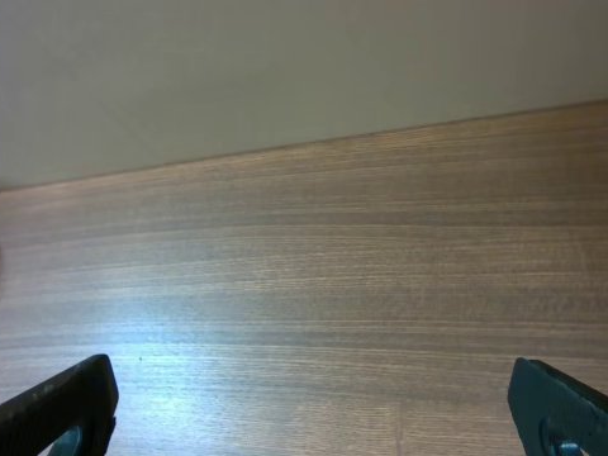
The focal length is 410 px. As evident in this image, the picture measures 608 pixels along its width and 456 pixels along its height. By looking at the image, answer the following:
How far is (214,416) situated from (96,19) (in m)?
0.363

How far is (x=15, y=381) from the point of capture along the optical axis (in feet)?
1.578

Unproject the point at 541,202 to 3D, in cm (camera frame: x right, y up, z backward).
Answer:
(22.7, 2.5, -38.0)

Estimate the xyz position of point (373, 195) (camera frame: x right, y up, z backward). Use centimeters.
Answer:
(7.4, 3.4, -43.8)

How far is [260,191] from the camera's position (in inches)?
19.03

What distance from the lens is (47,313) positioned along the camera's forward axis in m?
0.507

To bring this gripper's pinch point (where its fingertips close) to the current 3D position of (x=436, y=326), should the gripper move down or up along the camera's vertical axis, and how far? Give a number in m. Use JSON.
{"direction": "down", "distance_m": 0.054}

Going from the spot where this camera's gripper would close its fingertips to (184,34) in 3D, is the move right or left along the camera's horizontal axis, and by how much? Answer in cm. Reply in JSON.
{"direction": "left", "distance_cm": 10.4}

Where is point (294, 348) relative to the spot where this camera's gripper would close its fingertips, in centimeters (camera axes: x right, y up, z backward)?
(-1.3, -8.2, -30.2)

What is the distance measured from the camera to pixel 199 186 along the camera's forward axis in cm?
51.5

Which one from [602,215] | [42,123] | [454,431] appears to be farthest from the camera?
[42,123]

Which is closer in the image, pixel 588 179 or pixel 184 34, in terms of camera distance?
pixel 184 34

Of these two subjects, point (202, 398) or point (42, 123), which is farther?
point (42, 123)

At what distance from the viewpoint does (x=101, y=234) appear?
0.532 m

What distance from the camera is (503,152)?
41.2 centimetres

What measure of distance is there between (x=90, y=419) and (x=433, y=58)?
0.372m

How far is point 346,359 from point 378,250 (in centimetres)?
11.0

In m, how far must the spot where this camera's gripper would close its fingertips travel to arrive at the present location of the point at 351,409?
0.296

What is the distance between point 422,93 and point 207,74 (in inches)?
8.26

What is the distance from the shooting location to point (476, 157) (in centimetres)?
41.9

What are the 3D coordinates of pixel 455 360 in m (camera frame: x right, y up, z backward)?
(0.131, -0.115, -0.349)

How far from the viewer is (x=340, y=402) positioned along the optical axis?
36.5cm

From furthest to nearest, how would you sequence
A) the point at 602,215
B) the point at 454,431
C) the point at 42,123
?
the point at 42,123, the point at 602,215, the point at 454,431

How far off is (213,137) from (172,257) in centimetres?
14.8

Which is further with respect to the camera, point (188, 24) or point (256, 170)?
point (256, 170)

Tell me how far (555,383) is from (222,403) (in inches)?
14.61

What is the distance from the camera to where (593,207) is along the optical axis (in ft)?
1.196
